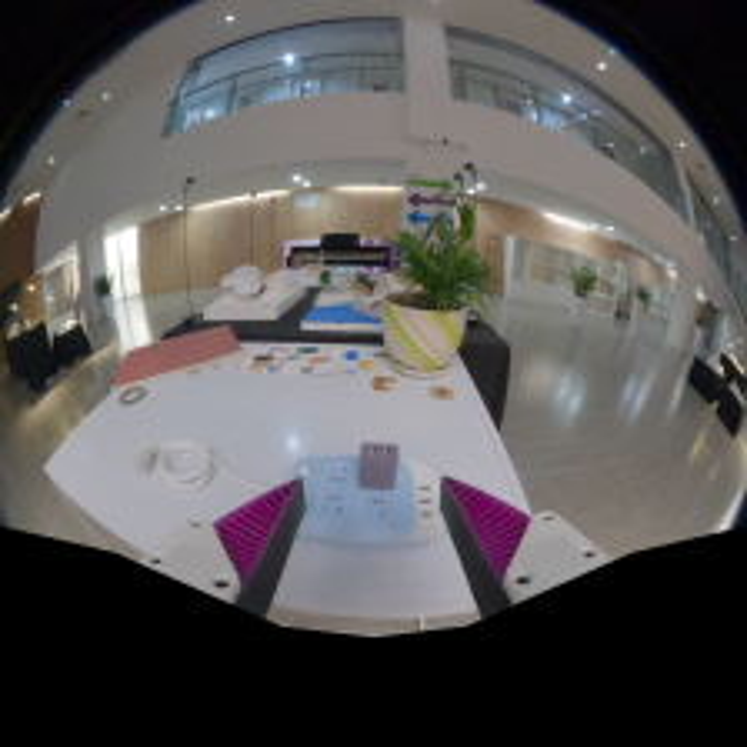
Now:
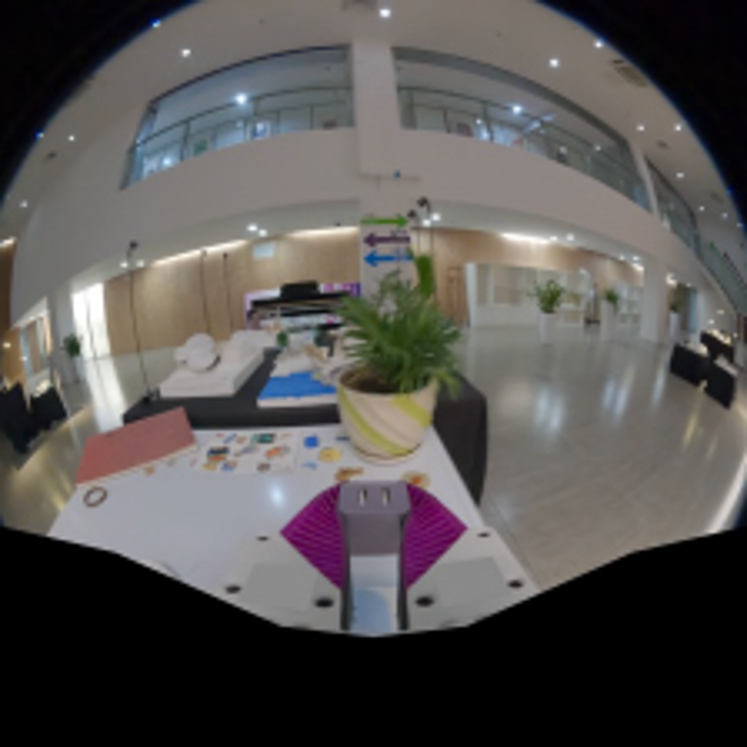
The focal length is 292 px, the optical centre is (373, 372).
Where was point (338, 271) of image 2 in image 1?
[379, 228]
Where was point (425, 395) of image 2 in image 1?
[458, 316]
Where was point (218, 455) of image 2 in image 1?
[263, 360]
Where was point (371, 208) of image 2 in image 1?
[418, 170]
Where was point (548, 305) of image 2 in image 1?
[581, 289]
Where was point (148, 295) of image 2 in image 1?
[185, 238]
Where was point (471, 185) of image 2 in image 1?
[518, 161]
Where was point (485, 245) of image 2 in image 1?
[526, 221]
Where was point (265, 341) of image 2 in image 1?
[307, 279]
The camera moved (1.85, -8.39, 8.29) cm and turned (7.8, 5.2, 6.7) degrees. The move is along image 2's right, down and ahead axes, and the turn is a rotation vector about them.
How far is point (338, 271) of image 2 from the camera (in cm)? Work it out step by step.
In image 1: (379, 228)
Lens distortion: too large to triangulate
Estimated depth ≈ 521.8 cm
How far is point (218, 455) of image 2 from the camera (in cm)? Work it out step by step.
In image 1: (263, 360)
Lens distortion: too large to triangulate
Estimated depth ≈ 54.8 cm
